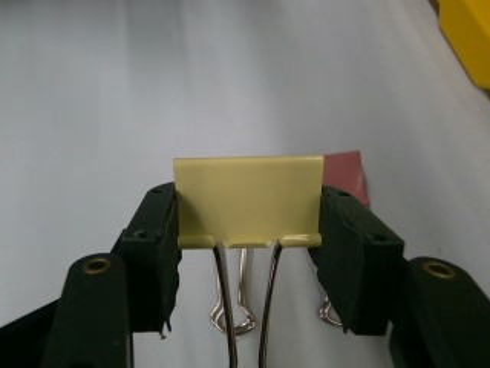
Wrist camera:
Please, the length of the yellow clip seen at 248,197? (in metres)
Answer:
Around 0.033 metres.
Hey, how wide's the yellow clip seen at 248,197? (in metres)
Answer:
Around 0.022 metres.
How far from the camera would you say the yellow clip seen at 248,197 is? (in metres)
Answer:
Around 0.078 metres.
